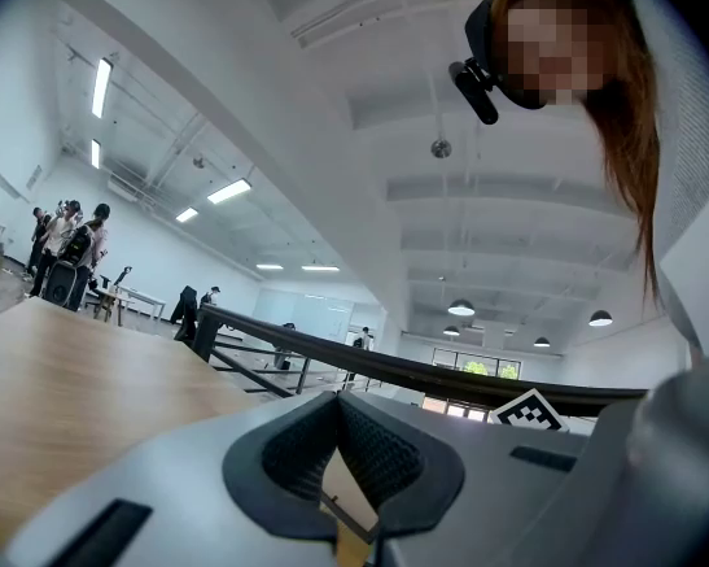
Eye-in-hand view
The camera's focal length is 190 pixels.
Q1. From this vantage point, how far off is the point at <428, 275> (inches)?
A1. 231.6 in

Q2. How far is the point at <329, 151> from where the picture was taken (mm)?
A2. 1987 mm

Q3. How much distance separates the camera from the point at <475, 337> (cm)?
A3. 610.7 cm

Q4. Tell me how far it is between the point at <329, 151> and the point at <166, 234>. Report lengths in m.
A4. 5.229 m

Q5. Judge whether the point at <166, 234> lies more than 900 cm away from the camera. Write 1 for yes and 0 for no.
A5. 0

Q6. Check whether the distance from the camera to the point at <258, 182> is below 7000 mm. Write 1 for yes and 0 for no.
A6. 1

